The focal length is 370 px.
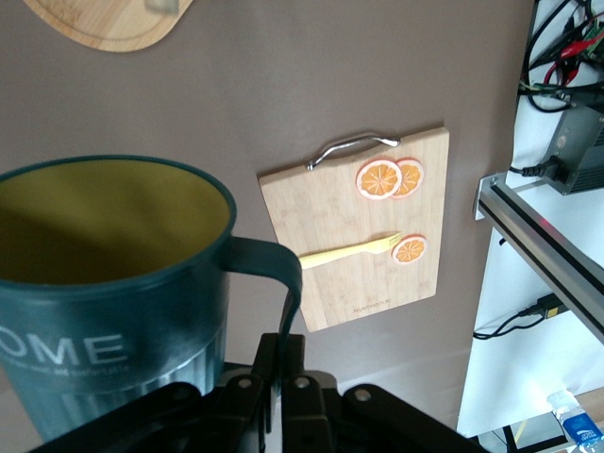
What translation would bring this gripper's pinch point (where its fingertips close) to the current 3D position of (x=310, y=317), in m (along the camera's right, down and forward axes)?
(0.021, 0.086, 0.461)

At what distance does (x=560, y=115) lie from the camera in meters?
0.49

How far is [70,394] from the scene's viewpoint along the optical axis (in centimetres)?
10.4

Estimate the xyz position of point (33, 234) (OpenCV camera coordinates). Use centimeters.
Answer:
(-10.4, 0.2, 13.9)

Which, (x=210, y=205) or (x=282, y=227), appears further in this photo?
(x=282, y=227)

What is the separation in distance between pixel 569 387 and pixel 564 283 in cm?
113.5

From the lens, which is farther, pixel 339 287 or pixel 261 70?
pixel 339 287

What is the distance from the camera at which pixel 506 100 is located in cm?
44.5

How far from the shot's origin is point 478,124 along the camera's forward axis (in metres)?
0.46

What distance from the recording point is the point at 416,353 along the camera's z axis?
0.83 metres

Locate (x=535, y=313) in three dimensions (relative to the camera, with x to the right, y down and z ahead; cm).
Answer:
(51.3, 18.5, 80.7)

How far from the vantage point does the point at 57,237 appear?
14.6 cm

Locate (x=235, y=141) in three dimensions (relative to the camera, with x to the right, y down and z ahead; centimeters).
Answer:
(-7.7, -10.0, 40.7)

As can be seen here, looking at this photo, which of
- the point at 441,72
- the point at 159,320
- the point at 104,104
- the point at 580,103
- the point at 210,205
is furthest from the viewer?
the point at 580,103

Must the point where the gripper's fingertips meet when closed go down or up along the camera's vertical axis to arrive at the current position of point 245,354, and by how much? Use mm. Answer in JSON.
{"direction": "down", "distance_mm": 170}

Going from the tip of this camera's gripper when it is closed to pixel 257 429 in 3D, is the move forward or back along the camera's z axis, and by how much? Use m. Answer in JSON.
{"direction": "back", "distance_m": 0.052}

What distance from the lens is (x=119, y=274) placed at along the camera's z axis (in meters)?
0.17

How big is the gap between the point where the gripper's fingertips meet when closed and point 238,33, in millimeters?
307

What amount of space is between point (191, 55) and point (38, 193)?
25.6 cm

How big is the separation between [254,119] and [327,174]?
0.355 ft

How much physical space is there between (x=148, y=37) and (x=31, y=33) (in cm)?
9.4

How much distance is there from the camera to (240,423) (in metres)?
0.09

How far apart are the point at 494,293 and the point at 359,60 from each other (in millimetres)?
571

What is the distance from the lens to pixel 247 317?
0.61 m

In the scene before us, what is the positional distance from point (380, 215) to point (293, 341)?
1.229ft

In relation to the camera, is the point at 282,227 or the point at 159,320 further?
the point at 282,227

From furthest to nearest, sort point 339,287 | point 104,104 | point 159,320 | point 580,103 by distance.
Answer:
point 339,287 → point 580,103 → point 104,104 → point 159,320
